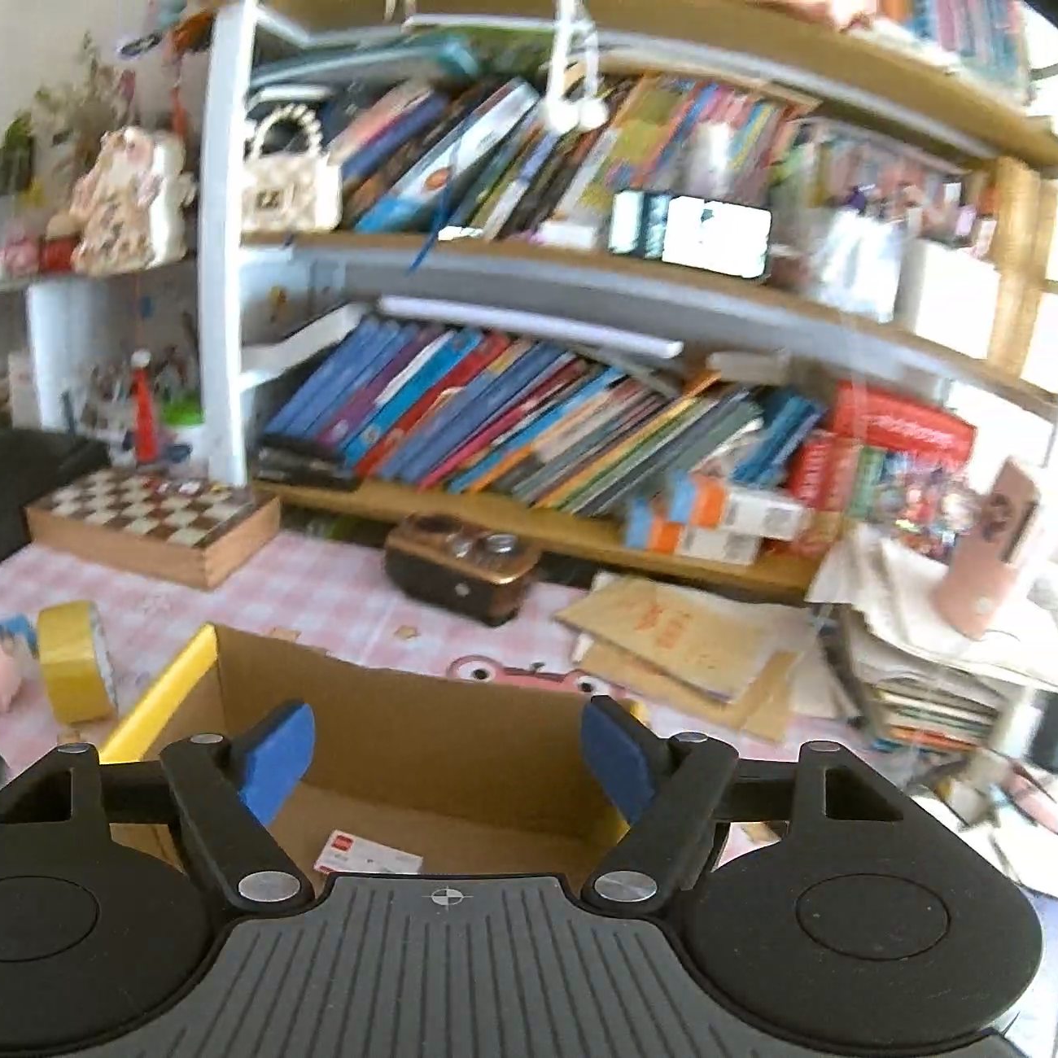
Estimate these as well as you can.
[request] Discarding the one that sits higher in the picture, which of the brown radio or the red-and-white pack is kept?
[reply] The red-and-white pack
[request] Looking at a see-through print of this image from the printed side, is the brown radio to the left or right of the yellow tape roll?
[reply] Right
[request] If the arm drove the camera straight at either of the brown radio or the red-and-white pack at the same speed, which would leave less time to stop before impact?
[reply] The red-and-white pack
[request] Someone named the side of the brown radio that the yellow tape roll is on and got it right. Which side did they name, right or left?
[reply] Left
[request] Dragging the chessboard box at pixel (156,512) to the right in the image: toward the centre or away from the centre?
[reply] Toward the centre
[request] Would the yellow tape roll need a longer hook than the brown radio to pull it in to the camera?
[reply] No
